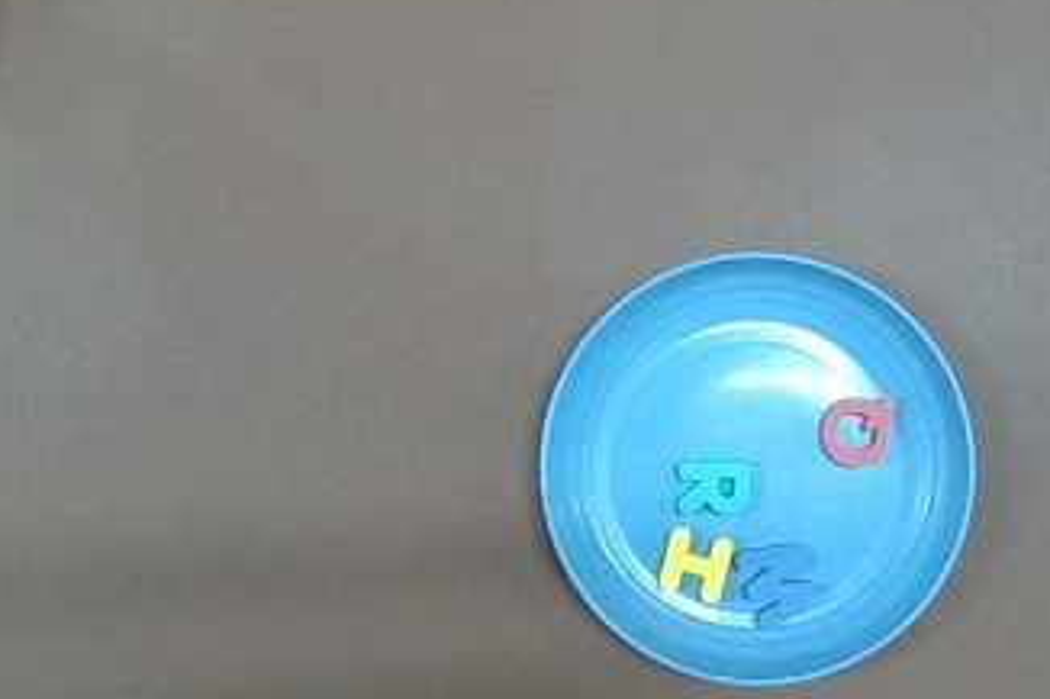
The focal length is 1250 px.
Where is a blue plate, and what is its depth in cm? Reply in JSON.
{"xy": [761, 465], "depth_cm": 58.5}
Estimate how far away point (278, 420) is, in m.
0.602
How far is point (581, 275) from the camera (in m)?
0.592
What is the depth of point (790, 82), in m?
0.583
